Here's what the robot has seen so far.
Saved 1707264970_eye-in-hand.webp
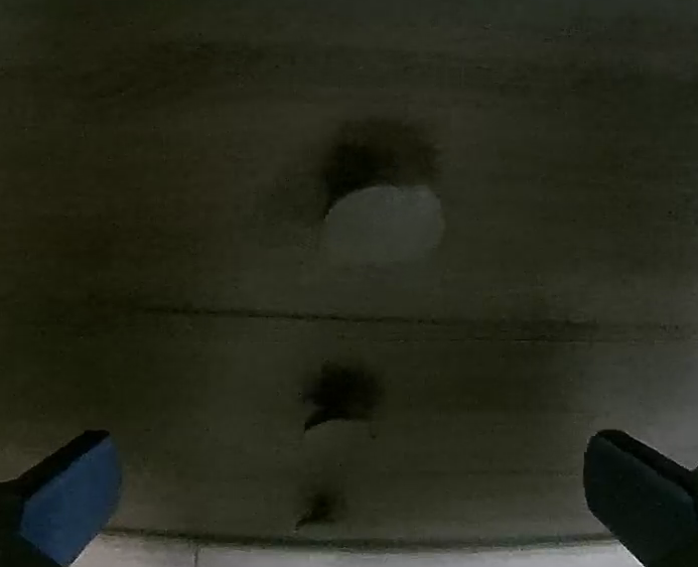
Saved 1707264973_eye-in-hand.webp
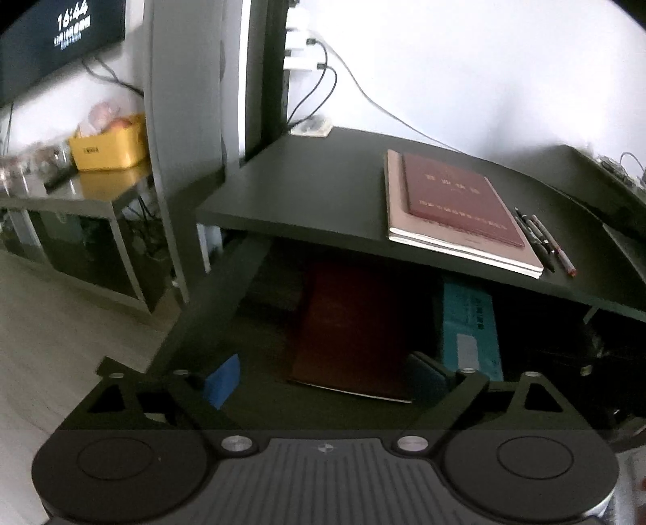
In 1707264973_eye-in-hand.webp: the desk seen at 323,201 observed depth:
35.1 cm.
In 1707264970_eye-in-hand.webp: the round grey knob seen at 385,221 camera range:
25.6 cm.
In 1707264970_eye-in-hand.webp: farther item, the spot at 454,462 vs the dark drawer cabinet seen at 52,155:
The spot at 454,462.
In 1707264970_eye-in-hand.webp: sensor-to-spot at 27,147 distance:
25.1 cm.
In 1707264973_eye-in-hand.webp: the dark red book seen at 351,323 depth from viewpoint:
39.9 cm.
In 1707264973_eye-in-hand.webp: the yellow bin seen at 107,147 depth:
57.1 cm.
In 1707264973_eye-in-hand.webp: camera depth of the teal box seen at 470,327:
36.7 cm.
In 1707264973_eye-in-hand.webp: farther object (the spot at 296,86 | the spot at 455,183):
The spot at 296,86.
